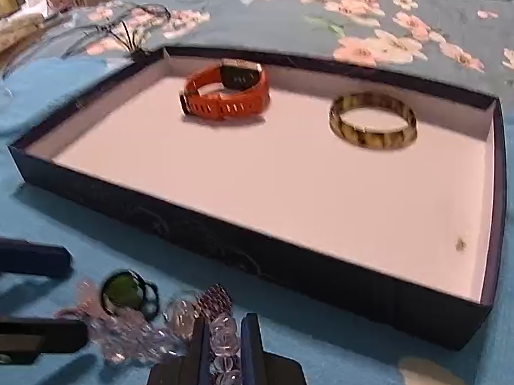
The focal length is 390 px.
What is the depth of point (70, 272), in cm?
19.6
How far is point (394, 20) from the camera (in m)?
0.605
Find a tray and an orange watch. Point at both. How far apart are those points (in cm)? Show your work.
Tray: pixel (388, 236), depth ≈ 18.2 cm
Orange watch: pixel (243, 78), depth ≈ 29.5 cm
Gap in the image plane ≈ 14.1 cm
Depth gap = 29.5 − 18.2 = 11.3 cm
Total distance = √(gap in the image plane² + depth gap²) = √(14.1² + 11.3²) = 18.1 cm
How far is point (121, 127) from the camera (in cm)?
29.5
